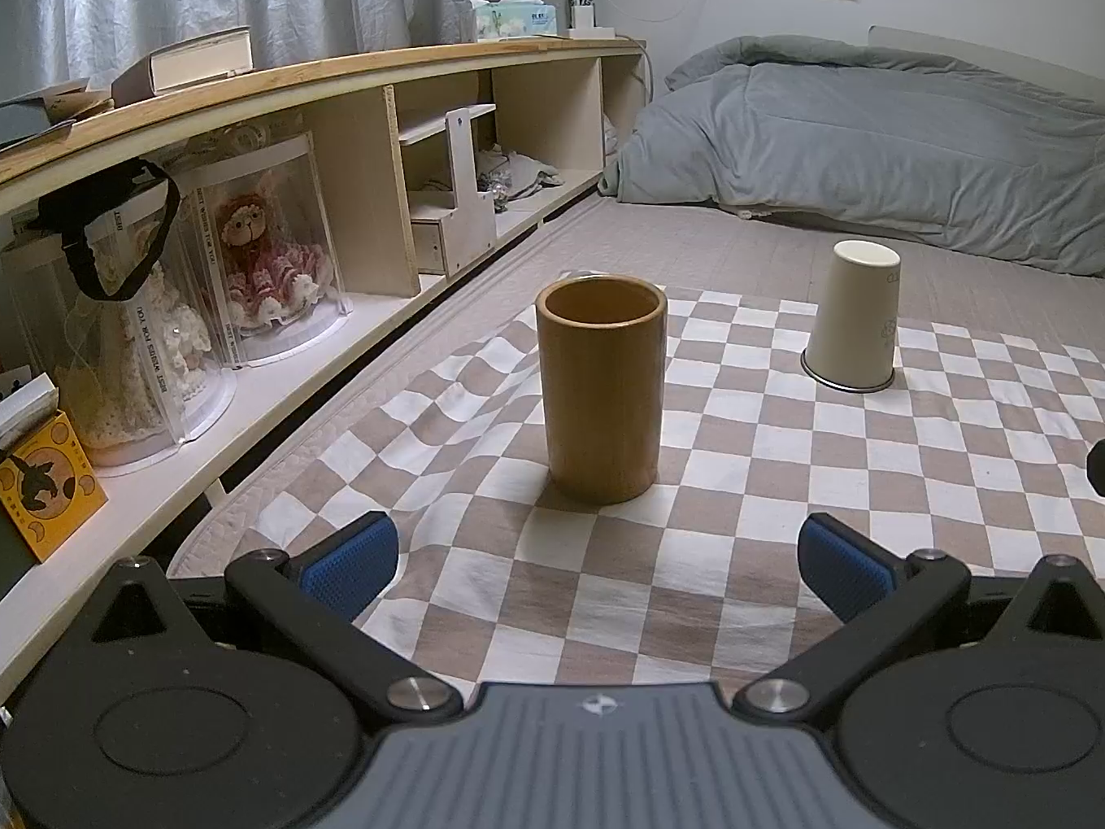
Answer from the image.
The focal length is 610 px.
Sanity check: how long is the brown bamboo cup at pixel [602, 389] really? 0.138 m
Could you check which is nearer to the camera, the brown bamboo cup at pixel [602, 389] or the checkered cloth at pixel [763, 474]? The brown bamboo cup
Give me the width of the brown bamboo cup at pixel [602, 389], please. 0.067 m
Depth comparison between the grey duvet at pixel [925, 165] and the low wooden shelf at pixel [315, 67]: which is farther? The grey duvet
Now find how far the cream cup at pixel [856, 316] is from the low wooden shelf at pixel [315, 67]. 0.509 m
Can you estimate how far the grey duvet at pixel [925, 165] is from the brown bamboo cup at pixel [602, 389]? 0.994 m
